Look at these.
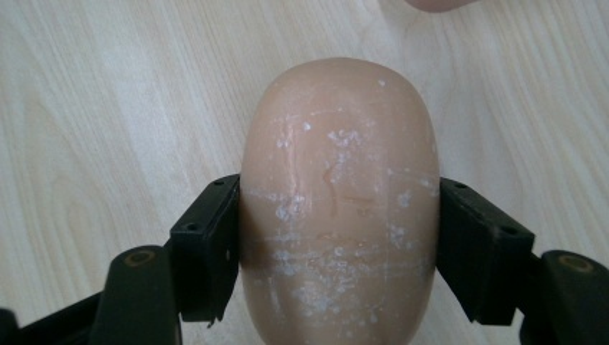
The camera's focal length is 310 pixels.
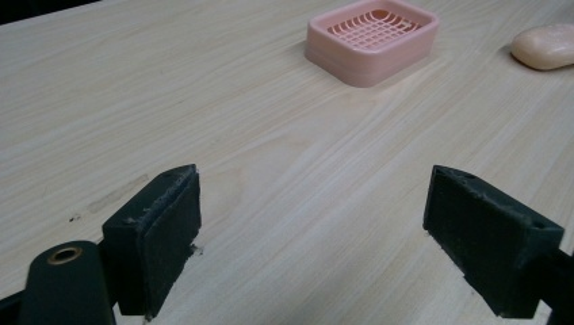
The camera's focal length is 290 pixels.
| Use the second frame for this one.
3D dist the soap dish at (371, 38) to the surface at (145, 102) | 23 cm |
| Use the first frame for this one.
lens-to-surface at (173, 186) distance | 14 cm |
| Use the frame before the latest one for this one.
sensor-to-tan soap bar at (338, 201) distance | 7 cm |
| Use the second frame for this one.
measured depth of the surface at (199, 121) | 24 cm |
